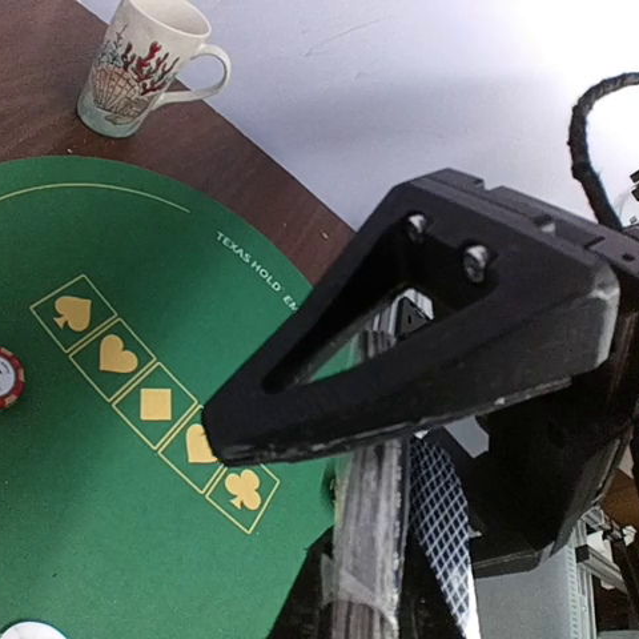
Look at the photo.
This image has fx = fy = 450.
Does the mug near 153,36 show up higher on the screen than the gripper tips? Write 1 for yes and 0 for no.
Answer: 1
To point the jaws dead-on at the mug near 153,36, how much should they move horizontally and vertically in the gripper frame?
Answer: 18.2 cm to the left, 19.0 cm up
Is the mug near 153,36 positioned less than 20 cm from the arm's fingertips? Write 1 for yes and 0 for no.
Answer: 0
